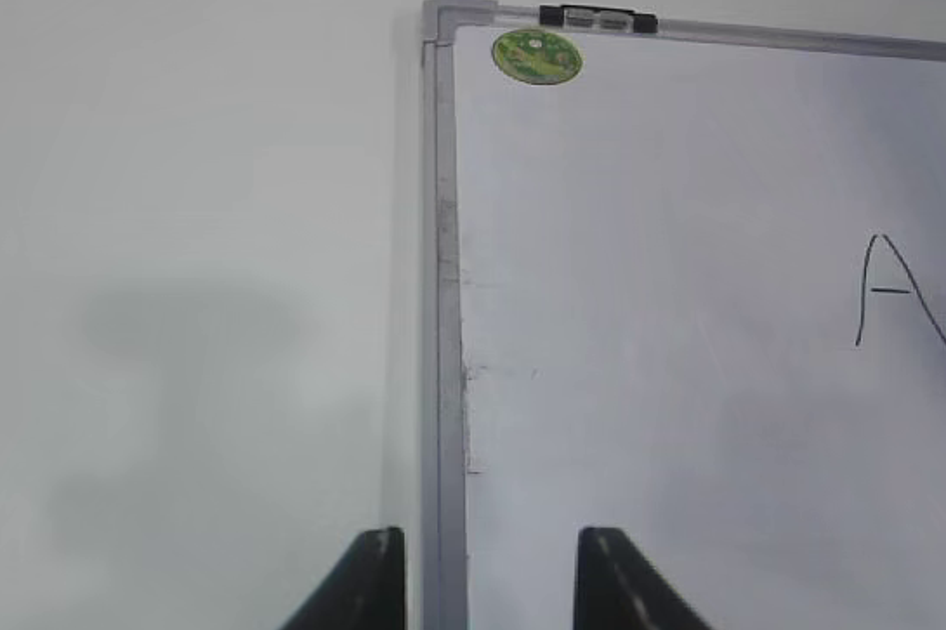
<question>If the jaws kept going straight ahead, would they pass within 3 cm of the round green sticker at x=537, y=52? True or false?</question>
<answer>false</answer>
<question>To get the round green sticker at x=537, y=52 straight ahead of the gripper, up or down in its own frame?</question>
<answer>up</answer>
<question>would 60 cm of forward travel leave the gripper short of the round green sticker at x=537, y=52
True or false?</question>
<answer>false</answer>
